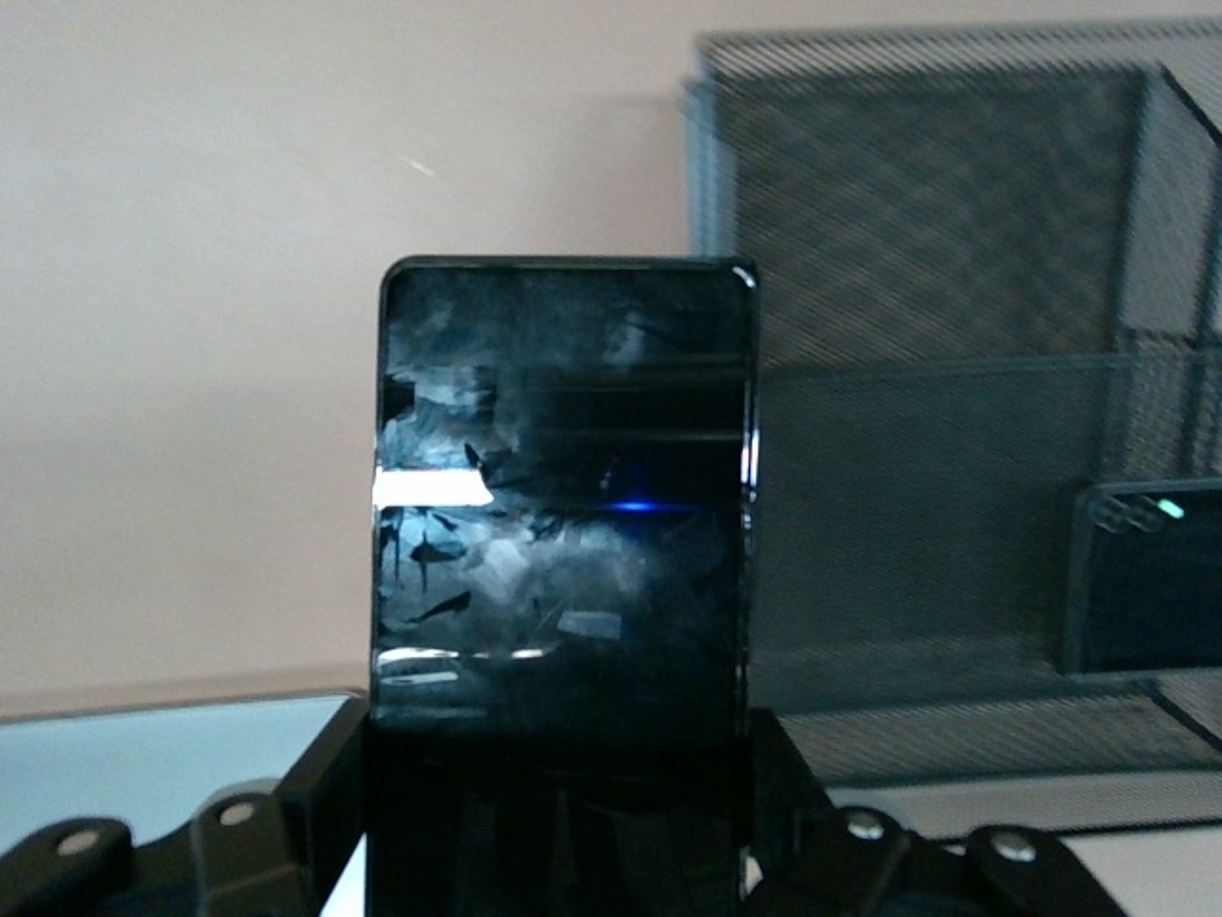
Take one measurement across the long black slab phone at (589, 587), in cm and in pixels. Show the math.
Real span ≈ 6.6 cm
Endpoints: (372, 585), (747, 589)
Apparent span = sqrt((747 - 372)^2 + (589 - 585)^2) = 375 px
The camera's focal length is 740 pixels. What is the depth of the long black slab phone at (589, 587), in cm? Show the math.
Depth = focal length * real span / apparent span = 740 * 6.6 / 375 = 13.0 cm
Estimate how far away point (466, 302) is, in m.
0.129
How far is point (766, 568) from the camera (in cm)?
43.1
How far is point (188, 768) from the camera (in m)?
0.454
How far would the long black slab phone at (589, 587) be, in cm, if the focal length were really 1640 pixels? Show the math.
Depth = focal length * real span / apparent span = 1640 * 6.6 / 375 = 28.9 cm
